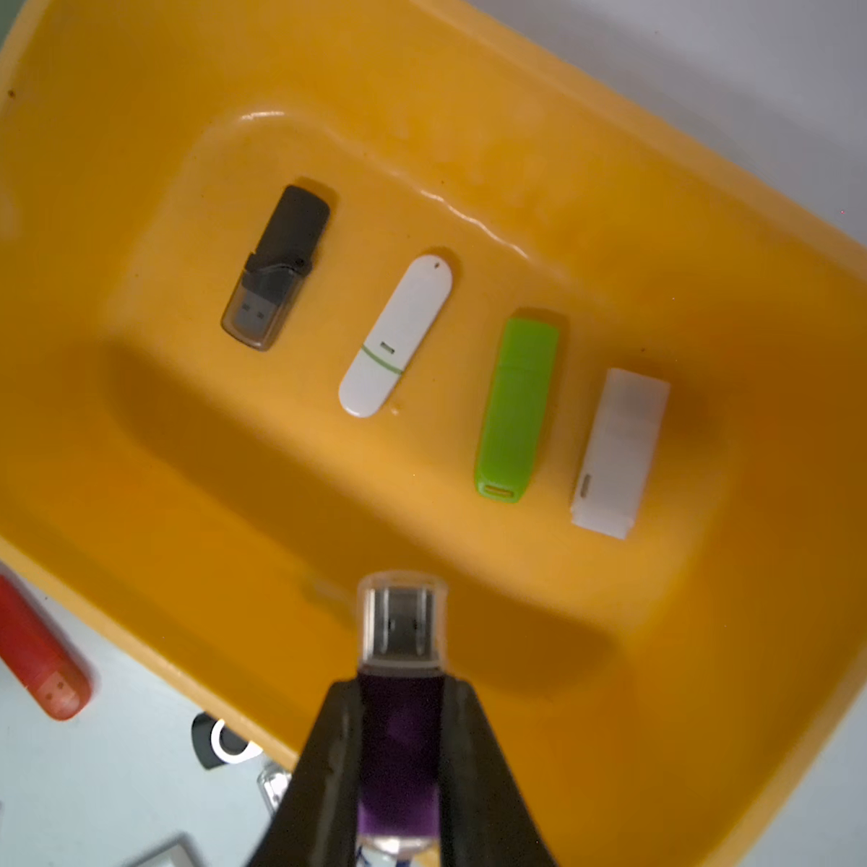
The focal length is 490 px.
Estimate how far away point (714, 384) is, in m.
0.164
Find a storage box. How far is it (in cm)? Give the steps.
Location: (818, 675)
Opposite edges: (219, 715), (603, 88)
Span in the image = sqrt((603 - 219)^2 + (715 - 88)^2) = 735 px
Actual span: about 16.3 cm
Depth = focal length * actual span / span in the image = 490 * 16.3 / 735 = 10.9 cm
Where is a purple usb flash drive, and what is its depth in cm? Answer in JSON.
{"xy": [401, 743], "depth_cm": 8.6}
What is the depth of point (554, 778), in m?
0.155
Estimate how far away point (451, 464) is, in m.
0.176
